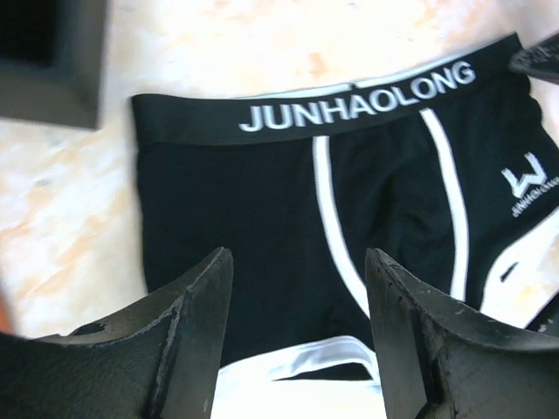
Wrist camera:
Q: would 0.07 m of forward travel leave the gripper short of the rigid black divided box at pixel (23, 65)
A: Nope
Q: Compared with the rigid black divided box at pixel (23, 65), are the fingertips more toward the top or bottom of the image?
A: Bottom
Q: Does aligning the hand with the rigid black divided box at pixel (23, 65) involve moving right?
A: Nope
